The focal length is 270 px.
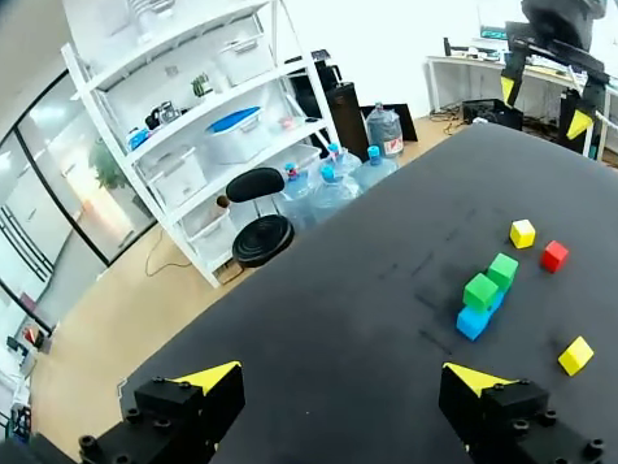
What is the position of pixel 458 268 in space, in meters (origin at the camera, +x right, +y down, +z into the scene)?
(0.214, 0.048, 0.347)

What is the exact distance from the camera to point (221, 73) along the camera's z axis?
1247 mm

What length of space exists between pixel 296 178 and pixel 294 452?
4.485 feet

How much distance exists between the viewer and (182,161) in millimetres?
1287

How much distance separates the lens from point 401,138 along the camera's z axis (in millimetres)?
2043

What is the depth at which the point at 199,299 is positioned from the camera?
166.7 centimetres

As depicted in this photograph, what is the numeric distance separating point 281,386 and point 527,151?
741 millimetres

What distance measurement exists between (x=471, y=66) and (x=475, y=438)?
11.089ft

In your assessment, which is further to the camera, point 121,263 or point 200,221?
point 121,263

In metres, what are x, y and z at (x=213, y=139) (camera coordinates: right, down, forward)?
(-0.533, -0.518, 1.397)

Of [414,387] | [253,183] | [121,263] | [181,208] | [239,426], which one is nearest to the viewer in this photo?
[414,387]

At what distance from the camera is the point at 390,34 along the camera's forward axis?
6.402ft

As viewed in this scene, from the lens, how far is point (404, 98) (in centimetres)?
236.8

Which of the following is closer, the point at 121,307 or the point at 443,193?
the point at 443,193

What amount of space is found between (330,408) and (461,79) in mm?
3395

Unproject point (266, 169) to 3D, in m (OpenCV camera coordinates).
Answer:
(-0.199, -0.292, 1.248)

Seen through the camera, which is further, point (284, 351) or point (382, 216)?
point (382, 216)

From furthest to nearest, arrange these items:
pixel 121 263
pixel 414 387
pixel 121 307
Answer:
pixel 121 263 > pixel 121 307 > pixel 414 387

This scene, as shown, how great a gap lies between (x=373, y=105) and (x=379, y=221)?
6.247 feet

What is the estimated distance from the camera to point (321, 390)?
288mm

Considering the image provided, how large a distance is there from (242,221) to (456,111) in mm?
2529

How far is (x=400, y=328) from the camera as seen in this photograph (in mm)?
315

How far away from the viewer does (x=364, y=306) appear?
14.17 inches
